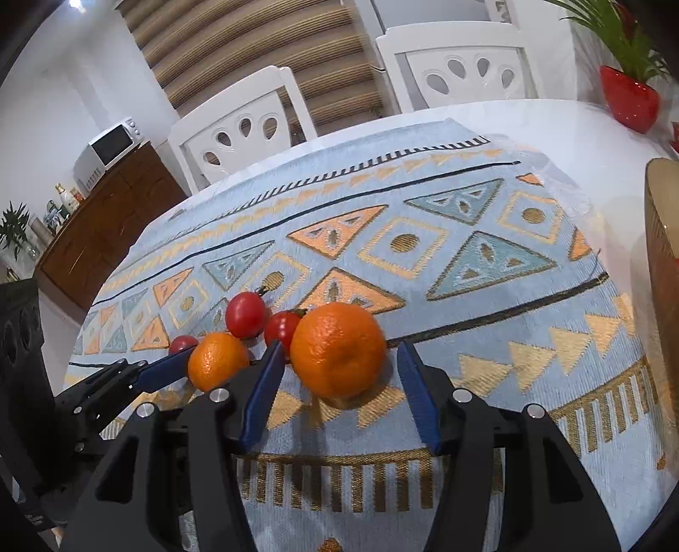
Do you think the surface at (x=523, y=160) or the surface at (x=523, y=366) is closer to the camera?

The surface at (x=523, y=366)

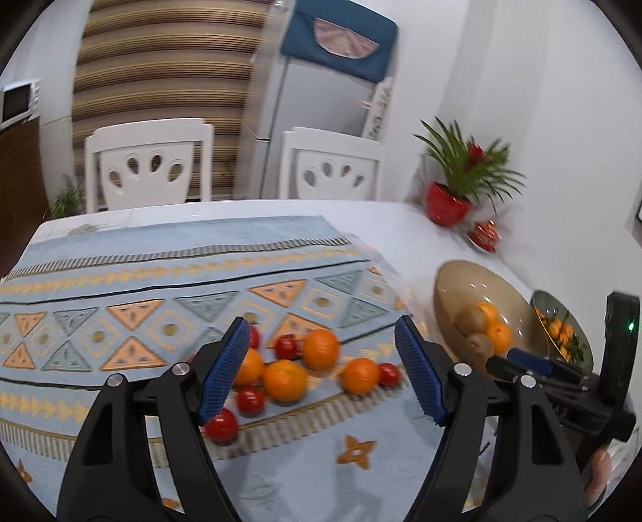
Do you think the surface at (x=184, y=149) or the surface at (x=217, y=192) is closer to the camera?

The surface at (x=184, y=149)

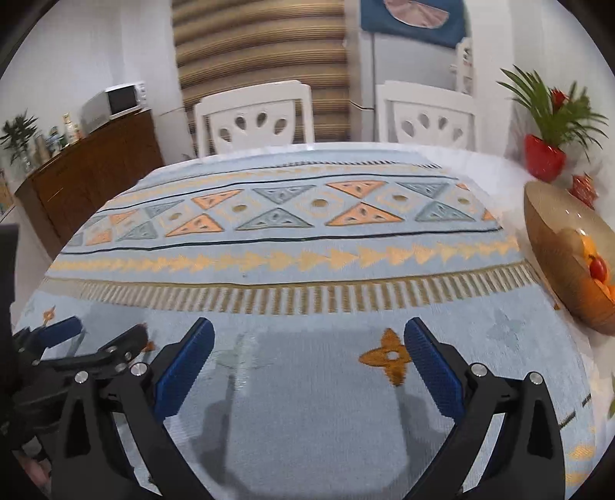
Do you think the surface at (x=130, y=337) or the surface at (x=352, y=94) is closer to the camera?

The surface at (x=130, y=337)

